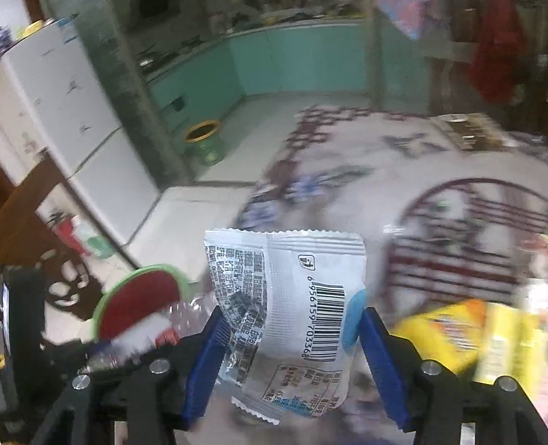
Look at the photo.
Question: In terms of distance from the camera, does the spot at pixel (77, 142) exceed the white snack wrapper located at (288, 306)?
Answer: yes

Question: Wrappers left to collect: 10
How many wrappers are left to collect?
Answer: 10 wrappers

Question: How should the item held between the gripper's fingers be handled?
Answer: It should be held with a light but steady grip, as it is thin and crinkles easily.

Question: how far away is the white snack wrapper located at (288, 306) from the littered counter located at (452, 175)
Answer: 44.4 centimeters

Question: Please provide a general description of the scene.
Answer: A dark gripper holds a crinkled, pale plastic wrapper with its printed back and barcode facing the camera. Behind it is a table with a patterned covering and several items on it, including yellow packaging. Further back, a tiled floor, a white appliance and teal cabinets suggest a kitchen.

Question: What is the depth value of the spot at pixel (324, 134)?
Answer: 56.2 centimeters

Question: Along the viewing direction, how far away is the littered counter located at (452, 175)?
Answer: 41.2 centimeters

